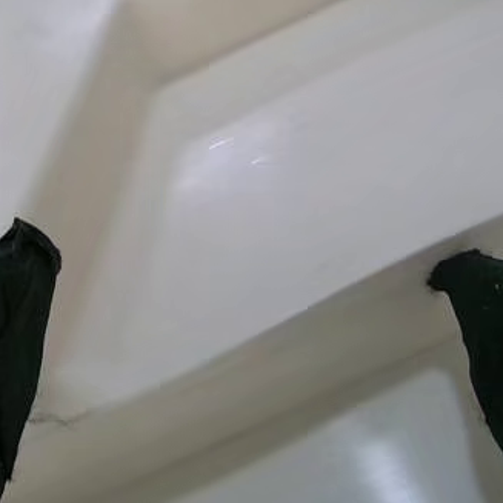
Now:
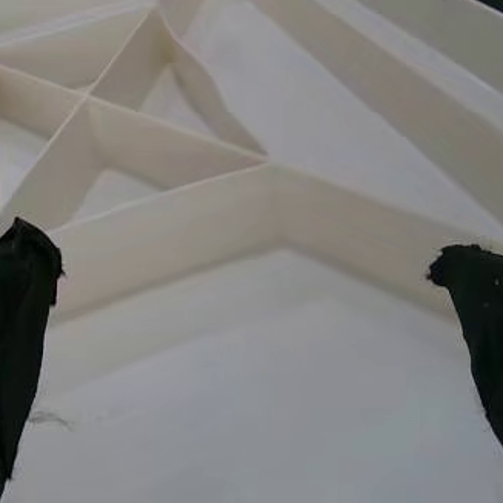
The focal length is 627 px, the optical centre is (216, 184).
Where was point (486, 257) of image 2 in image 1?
on the gripper
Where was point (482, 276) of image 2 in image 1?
on the gripper
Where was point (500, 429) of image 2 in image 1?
on the gripper
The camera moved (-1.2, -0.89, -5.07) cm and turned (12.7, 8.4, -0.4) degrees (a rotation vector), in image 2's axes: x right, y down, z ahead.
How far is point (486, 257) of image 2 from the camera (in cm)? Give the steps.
Match in image 1: it moves with the camera, so can't triangulate
Depth by eye ≈ 9.2 cm
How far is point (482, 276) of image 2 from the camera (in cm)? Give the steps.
Match in image 1: it moves with the camera, so can't triangulate
Depth by eye ≈ 9.1 cm
